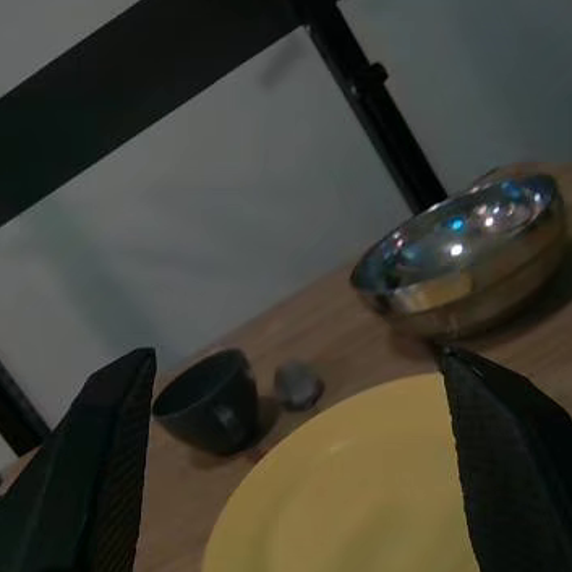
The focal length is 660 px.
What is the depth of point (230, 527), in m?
0.414
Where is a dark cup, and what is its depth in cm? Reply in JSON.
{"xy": [206, 409], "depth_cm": 51.4}
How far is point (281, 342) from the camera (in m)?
0.685
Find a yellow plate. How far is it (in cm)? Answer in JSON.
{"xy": [341, 563], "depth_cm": 34.3}
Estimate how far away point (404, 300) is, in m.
0.483
